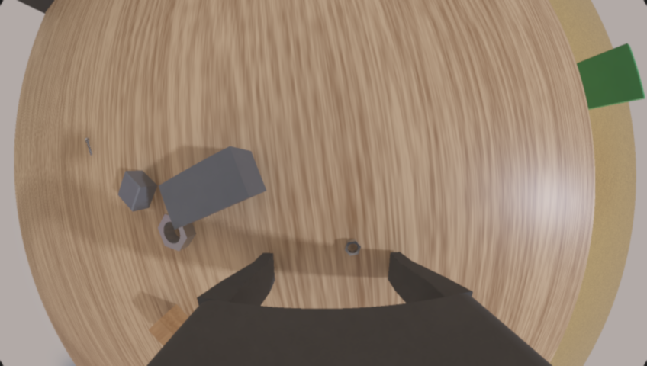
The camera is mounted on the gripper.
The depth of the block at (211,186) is 116 millimetres.
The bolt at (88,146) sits 150 millimetres from the camera.
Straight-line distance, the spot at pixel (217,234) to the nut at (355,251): 100 millimetres.
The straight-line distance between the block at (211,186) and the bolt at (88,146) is 196 millimetres.
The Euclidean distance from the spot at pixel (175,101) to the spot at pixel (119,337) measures 316 millimetres.
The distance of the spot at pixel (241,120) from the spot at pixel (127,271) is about 196 millimetres.
